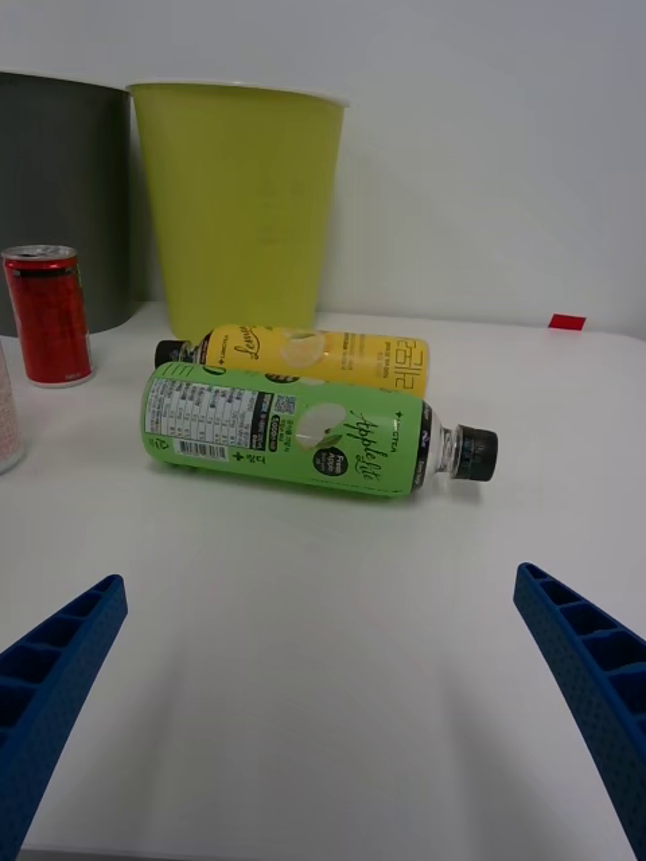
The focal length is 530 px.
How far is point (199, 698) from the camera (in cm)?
19.7
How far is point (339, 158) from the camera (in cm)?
60.3
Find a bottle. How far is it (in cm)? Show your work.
Position in the image: (245, 423)
Opposite edges: (143, 406), (495, 459)
Size in pixels = √((495 − 143)² + (459 − 406)²) = 356 px
Physical size ≈ 20.3 cm
Depth = focal length × physical size / size in pixels = 530 × 20.3 / 356 = 30.2 cm
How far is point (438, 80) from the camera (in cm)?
56.2
